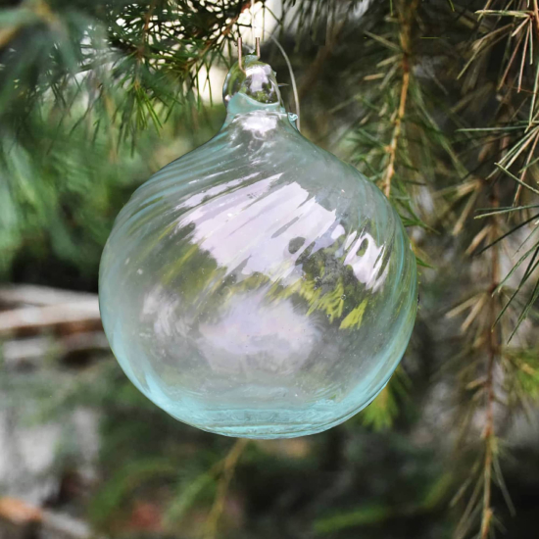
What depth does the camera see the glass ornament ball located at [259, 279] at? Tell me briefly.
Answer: It's about 22.4cm away.
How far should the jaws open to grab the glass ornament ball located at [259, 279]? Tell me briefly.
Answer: Around 7.9cm, I'd say.
